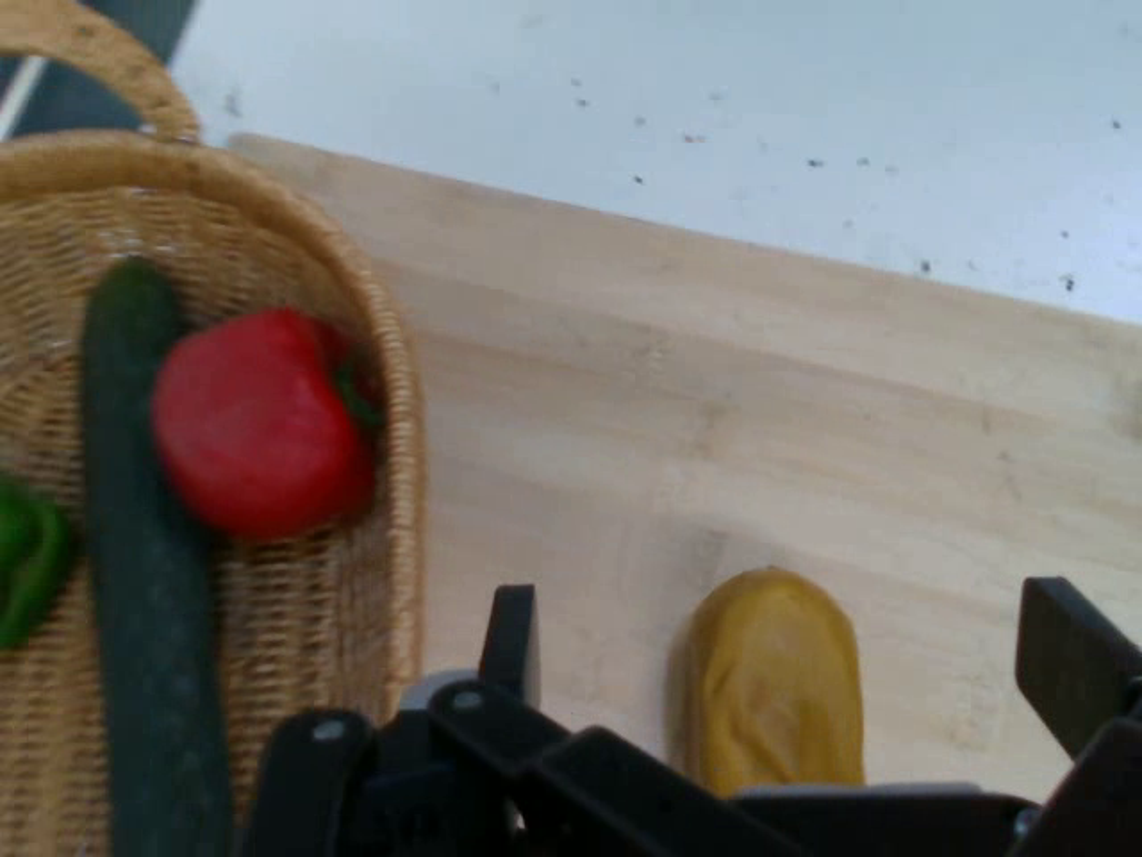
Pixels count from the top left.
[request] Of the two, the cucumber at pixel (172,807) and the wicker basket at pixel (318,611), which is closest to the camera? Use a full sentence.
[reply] From the camera's viewpoint, the closer of the cucumber at pixel (172,807) and the wicker basket at pixel (318,611) is the cucumber.
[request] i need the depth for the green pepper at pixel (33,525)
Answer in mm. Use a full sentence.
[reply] The distance between the lens and the green pepper at pixel (33,525) is 359 millimeters.
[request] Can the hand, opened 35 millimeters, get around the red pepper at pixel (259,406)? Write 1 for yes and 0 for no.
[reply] 0
